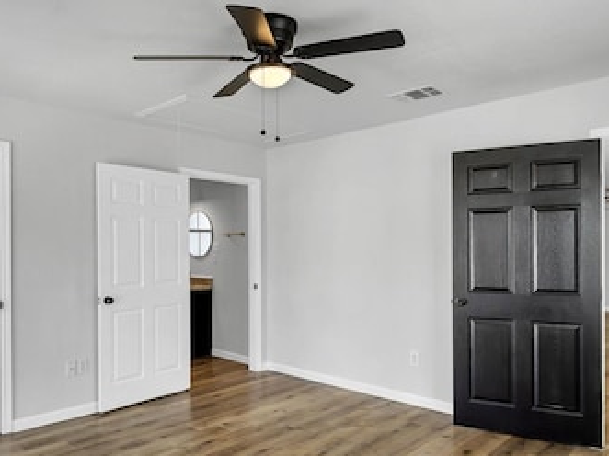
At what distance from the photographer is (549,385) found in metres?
3.79

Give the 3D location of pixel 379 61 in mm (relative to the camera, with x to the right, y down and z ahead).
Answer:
(461, -1036, 3295)

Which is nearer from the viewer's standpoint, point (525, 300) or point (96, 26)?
point (96, 26)

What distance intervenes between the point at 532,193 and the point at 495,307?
89 cm

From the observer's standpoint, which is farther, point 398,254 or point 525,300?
point 398,254

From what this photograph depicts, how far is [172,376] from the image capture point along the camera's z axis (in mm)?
4847

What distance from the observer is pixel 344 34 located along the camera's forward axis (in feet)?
9.33

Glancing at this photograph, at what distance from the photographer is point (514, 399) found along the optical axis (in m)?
3.90

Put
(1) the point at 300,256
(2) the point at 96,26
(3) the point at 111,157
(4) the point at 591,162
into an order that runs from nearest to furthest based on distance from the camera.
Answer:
1. (2) the point at 96,26
2. (4) the point at 591,162
3. (3) the point at 111,157
4. (1) the point at 300,256

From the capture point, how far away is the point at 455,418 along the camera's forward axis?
4146 millimetres

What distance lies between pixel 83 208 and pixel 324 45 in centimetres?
283

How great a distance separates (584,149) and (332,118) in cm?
198

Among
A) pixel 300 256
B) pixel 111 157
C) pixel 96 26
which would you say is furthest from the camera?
pixel 300 256

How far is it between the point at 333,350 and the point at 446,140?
2326 millimetres

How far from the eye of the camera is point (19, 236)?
12.8ft

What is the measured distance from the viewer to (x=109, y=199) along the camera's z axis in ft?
14.4

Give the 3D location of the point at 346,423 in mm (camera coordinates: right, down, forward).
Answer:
(331, 1577, 4127)

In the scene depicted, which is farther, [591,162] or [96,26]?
[591,162]

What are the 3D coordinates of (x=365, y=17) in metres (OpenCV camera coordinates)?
(0.30, -1.06, 2.66)

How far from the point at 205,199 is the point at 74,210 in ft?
9.43

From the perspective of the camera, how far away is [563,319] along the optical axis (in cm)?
376

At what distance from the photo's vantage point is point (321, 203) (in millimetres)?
5441

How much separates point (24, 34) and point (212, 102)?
1.52 metres
